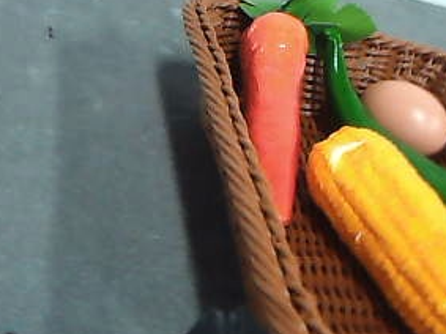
Q: In terms of distance from the camera, by what margin does the carrot near <273, 98> exceed the corn near <416, 248>, in inches? Tell me briefly.
A: 2.8 inches more distance.
Q: Ranking the surface at <29, 13> and the surface at <297, 210> by distance from the camera, which comes out farther? Tell me briefly.
A: The surface at <29, 13> is deeper.
Q: How far would I have to move to get from the carrot near <273, 98> to the tan egg near <407, 113> in a straight line, in inches? Tell me briefly.
A: Approximately 3.9 inches.
